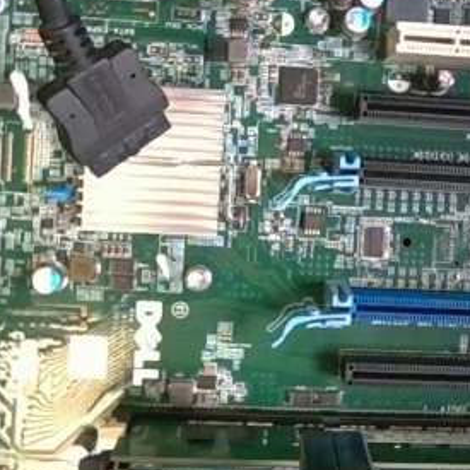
Q1. Which one's nearer, the green motherboard or the black plug at column 105, row 106?
A1. Closer: the black plug

Q2. How wide must the gripper open to fit around the black plug at column 105, row 106 in metres?
A2. Probably around 0.022 m.

